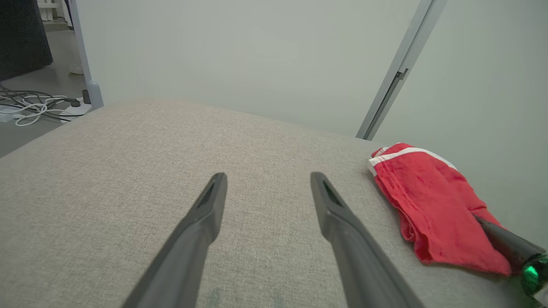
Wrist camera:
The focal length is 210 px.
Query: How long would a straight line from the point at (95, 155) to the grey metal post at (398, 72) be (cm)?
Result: 81.7 cm.
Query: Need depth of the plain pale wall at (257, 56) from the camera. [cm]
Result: 68.0 cm.
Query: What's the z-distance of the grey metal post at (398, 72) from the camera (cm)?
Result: 67.7 cm.
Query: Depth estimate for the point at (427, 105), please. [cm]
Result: 71.7 cm.
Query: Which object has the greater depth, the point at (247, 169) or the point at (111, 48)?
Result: The point at (111, 48).
